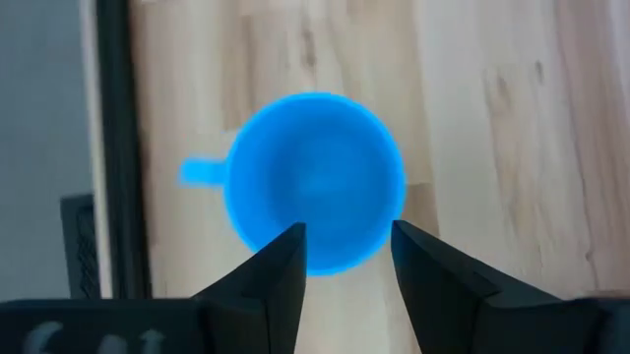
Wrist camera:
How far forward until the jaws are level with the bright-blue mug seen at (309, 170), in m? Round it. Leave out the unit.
0.08
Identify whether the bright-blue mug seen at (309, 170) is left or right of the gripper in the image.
left
